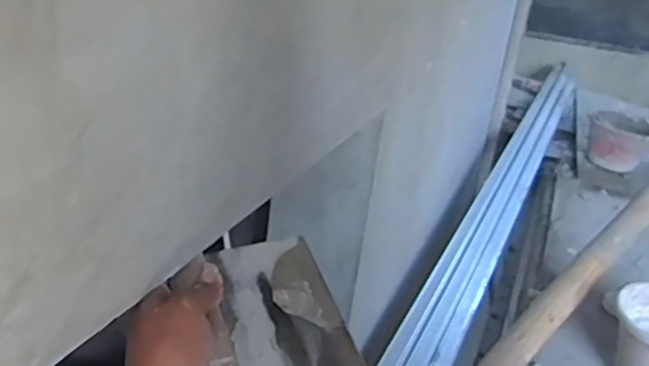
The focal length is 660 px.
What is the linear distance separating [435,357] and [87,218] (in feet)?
3.337

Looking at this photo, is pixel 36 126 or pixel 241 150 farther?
pixel 241 150

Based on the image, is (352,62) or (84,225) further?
(352,62)

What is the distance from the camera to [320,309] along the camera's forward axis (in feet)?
1.553

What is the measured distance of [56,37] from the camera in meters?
0.298

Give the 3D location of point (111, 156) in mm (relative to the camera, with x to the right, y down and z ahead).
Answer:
(-120, -15, 363)

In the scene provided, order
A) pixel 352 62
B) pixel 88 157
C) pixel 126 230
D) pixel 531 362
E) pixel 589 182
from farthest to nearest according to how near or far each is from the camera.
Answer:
pixel 589 182, pixel 531 362, pixel 352 62, pixel 126 230, pixel 88 157

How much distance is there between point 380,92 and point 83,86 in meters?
0.636

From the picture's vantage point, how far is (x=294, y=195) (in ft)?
3.312

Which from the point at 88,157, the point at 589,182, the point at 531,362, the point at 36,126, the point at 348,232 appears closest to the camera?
the point at 36,126

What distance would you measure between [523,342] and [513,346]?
0.067 ft

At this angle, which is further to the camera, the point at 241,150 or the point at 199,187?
the point at 241,150

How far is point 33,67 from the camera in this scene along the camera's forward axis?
28.9cm

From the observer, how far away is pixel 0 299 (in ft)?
1.023

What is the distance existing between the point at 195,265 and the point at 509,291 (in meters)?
1.300

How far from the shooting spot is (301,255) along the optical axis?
0.525m

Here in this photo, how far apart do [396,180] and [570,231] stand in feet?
2.147

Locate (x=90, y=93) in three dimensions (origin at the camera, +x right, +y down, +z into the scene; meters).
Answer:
(-0.120, -0.046, 0.332)

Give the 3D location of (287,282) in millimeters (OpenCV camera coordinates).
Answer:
(-27, 71, 476)

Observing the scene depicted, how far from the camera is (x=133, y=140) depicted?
38.2 centimetres

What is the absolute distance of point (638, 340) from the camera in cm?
119.4

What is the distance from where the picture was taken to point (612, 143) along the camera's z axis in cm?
238.6

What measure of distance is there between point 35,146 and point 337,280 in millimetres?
769
